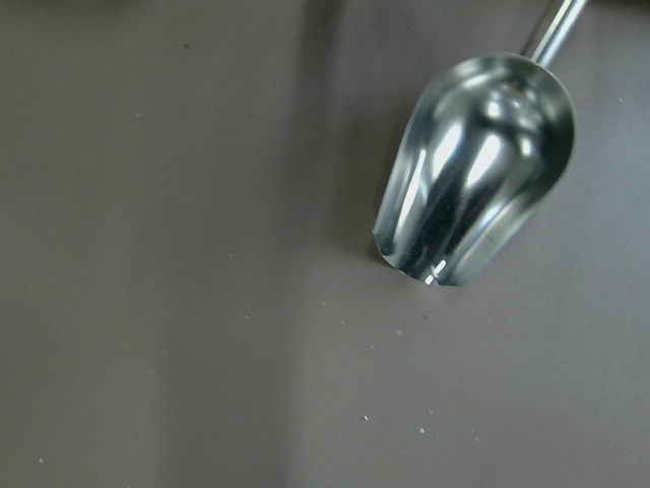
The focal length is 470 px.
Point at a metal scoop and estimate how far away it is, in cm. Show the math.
Location: (477, 178)
Endpoints: (431, 284), (529, 39)
Span in pixels = √((529 − 431)² + (284 − 39)²) = 264 px
Actual span ≈ 18.2 cm
Depth = focal length × actual span / span in pixels = 470 × 18.2 / 264 = 32.4 cm
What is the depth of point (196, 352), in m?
0.325
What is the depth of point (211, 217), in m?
0.325
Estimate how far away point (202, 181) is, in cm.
32.5
